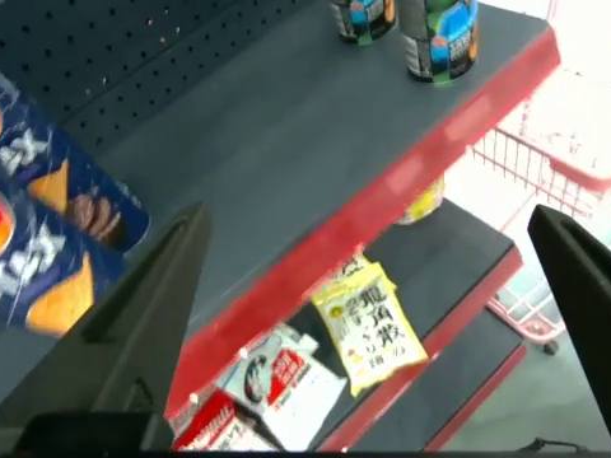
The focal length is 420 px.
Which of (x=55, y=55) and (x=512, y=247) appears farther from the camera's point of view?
(x=512, y=247)

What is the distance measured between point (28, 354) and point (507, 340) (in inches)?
37.74

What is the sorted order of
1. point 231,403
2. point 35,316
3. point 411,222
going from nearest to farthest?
point 35,316, point 231,403, point 411,222

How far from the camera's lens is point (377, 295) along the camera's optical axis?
0.712m

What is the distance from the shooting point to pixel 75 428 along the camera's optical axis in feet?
0.217

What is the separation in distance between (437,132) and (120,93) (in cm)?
35.8

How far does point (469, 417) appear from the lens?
3.192 ft

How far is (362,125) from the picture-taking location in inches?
15.26

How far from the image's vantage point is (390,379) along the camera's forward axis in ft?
2.172

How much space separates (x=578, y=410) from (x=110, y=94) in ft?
3.808

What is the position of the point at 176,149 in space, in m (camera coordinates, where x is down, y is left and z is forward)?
(-0.086, 0.138, 0.470)

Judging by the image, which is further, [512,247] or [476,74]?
[512,247]

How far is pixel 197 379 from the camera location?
0.332 m

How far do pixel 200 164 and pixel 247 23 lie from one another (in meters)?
0.219

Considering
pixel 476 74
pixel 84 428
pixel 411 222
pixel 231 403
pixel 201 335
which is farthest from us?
pixel 411 222

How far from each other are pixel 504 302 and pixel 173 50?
0.956 m

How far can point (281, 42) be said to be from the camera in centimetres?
53.0

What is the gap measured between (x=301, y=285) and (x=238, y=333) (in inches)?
2.43

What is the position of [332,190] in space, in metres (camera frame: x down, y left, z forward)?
(-0.032, -0.024, 0.352)

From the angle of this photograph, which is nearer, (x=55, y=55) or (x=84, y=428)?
(x=84, y=428)

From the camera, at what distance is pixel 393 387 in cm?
67.4

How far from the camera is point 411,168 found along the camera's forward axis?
0.359m

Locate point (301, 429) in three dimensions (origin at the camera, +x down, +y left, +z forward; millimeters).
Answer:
(309, 6, 644)
